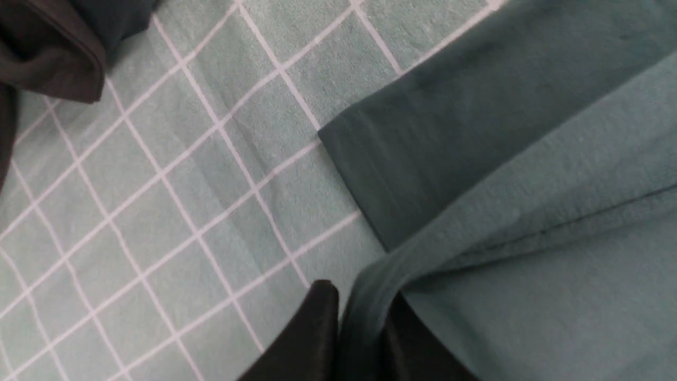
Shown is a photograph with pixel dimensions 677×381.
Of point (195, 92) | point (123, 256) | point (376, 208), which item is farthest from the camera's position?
point (123, 256)

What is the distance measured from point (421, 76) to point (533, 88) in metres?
0.047

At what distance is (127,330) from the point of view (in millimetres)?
303

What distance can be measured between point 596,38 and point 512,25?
1.25 inches

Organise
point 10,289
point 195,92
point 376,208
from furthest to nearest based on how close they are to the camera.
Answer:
point 10,289 > point 195,92 > point 376,208

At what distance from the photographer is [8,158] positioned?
1.041ft

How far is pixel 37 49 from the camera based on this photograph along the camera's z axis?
24.0 cm

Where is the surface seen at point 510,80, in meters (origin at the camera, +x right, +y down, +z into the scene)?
(0.072, -0.049, 0.201)

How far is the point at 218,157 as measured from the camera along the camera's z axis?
0.867 ft

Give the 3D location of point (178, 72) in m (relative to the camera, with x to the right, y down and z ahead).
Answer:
(-0.091, -0.069, 0.269)

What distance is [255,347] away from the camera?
0.877 feet

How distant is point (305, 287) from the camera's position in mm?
251

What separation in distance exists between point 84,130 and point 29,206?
0.075m

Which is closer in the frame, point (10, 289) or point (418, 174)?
point (418, 174)

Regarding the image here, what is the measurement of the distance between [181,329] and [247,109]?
5.42 inches

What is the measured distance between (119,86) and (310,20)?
12.8 cm

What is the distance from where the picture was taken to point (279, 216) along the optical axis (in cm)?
25.3

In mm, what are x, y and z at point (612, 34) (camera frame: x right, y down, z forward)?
(105, -63, 185)

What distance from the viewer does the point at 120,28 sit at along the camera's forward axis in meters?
0.245

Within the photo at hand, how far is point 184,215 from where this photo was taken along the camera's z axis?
0.277 metres

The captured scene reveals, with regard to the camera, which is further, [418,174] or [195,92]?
[195,92]

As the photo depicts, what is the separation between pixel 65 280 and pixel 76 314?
0.024 m

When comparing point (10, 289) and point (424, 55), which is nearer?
point (424, 55)
